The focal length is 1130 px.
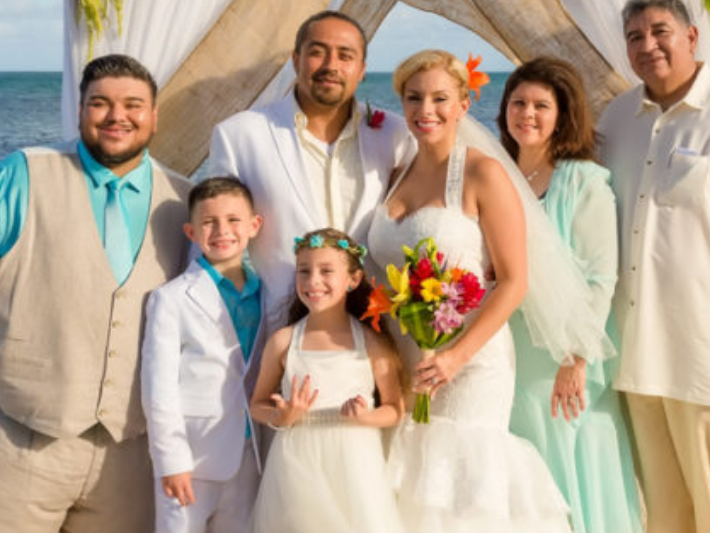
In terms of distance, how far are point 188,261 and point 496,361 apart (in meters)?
1.16

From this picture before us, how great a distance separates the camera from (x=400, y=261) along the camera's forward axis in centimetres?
382

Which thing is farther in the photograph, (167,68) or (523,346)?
(167,68)

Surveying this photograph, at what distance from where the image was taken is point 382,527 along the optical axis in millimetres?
3615

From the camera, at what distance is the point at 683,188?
4106 mm

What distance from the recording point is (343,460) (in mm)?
3644

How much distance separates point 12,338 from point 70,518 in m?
0.72

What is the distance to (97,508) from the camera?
158 inches

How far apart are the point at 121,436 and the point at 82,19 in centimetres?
195

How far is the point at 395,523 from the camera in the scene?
3660 millimetres

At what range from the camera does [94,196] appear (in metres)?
3.88

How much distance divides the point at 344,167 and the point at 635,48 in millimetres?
1169

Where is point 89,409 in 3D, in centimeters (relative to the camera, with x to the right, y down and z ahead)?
(-88, 47, 383)

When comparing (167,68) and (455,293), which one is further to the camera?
(167,68)

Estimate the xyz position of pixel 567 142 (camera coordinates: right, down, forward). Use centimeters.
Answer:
(80, -47, 422)

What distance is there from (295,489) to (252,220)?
0.92m

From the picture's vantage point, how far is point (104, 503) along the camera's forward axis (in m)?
4.01

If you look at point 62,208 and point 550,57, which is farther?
point 550,57

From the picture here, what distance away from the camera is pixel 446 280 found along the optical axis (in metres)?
3.62

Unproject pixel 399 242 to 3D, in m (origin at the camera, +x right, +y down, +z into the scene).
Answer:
(0.15, -0.08, 3.81)

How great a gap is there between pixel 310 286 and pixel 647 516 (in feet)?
6.03
